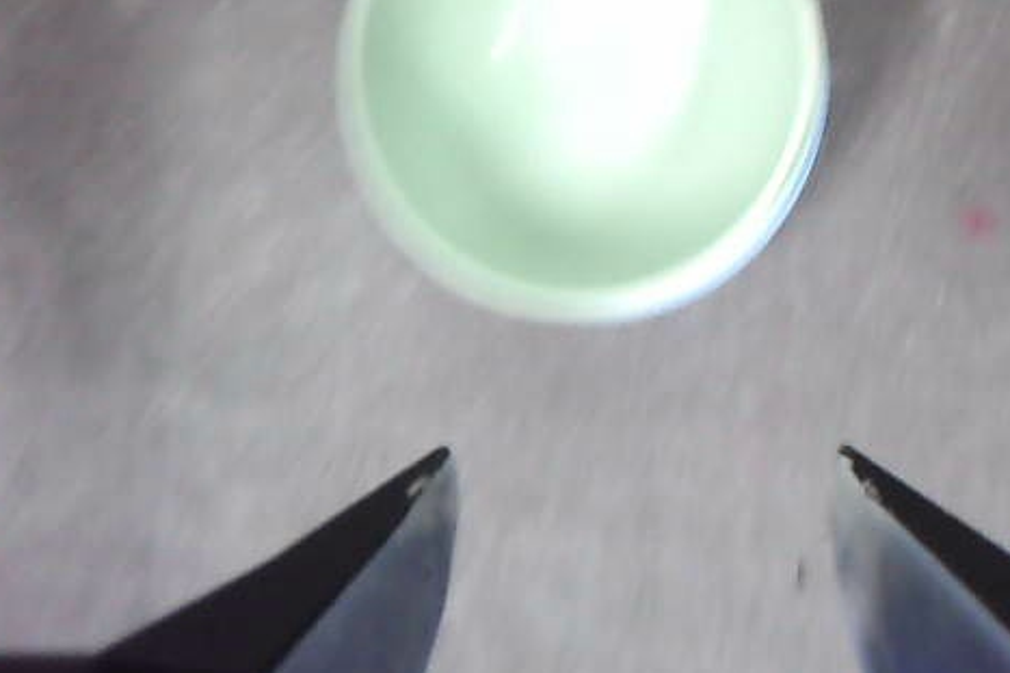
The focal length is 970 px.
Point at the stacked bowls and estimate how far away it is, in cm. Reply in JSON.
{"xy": [589, 63], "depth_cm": 33.3}
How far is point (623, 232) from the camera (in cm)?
31.2
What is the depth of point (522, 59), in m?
0.33
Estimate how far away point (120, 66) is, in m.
0.40
